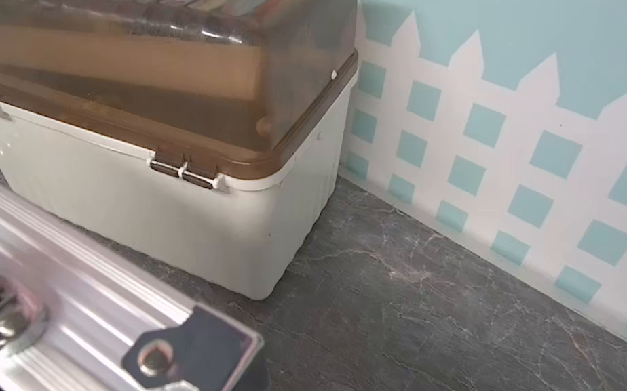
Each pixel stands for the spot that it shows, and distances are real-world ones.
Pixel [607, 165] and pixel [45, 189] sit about 0.488 m from each other.
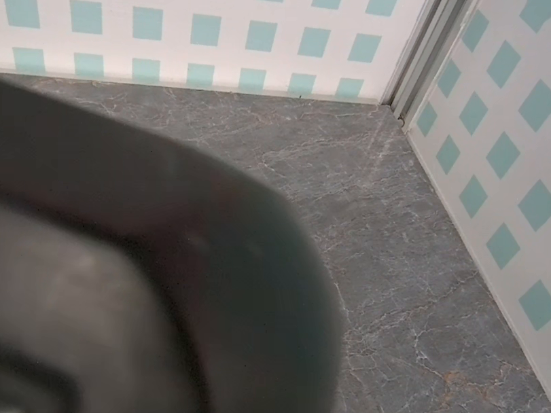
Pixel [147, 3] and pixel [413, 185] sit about 0.316 m from each other.
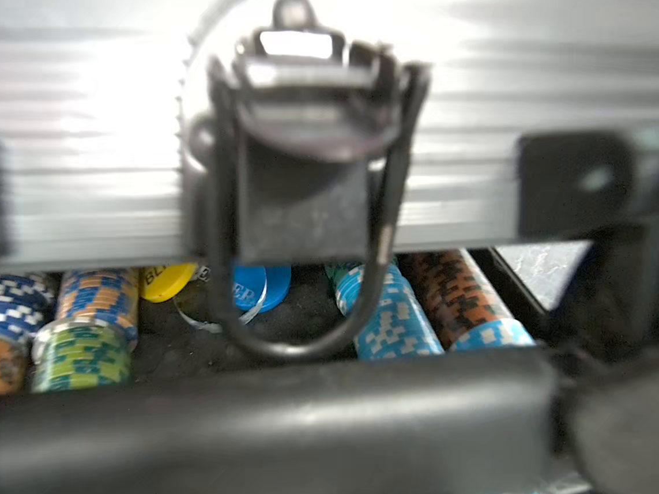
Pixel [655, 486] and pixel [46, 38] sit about 0.110 m from each other.
